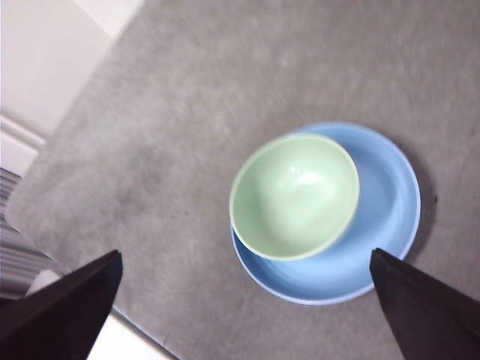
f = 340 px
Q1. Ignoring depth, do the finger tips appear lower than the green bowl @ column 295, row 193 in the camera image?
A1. Yes.

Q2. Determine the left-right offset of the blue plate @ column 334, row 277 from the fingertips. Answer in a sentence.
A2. Measured sideways from the fingers, the position of the blue plate is 8.6 cm right.

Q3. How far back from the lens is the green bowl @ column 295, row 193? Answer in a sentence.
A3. The distance between the lens and the green bowl is 39.0 cm.

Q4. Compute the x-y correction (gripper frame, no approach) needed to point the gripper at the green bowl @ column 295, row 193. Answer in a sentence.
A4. Aligning the claw with the green bowl @ column 295, row 193 in the gripper's own frame takes 5.7 cm right and 8.4 cm down.

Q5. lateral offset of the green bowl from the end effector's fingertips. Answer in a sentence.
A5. The left/right gap between the gripper fingers and the green bowl measures 5.7 cm right.

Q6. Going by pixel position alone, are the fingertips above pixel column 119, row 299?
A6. Yes.

